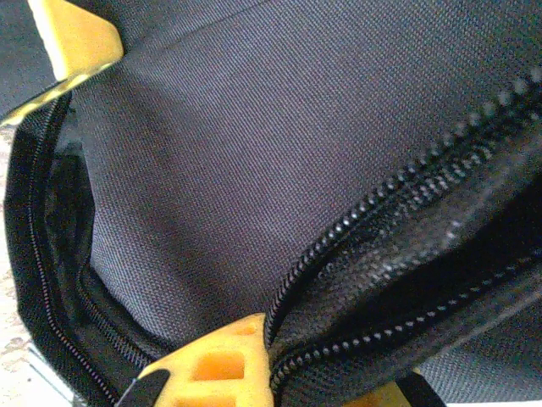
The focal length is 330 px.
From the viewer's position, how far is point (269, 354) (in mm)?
68

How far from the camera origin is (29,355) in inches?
25.39

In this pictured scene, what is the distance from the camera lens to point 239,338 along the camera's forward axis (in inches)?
2.95

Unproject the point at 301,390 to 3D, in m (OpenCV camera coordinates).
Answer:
(0.005, 0.032, 0.057)

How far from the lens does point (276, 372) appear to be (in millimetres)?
63

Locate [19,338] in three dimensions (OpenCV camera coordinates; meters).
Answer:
(-0.491, 0.262, 0.633)

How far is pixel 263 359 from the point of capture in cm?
6.7

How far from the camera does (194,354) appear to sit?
69 millimetres

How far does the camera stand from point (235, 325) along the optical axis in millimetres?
82

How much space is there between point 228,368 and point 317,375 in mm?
22

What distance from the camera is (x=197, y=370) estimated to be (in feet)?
0.21

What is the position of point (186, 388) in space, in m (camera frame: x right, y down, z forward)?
(-0.015, 0.033, 0.058)

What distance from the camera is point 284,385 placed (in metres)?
0.06
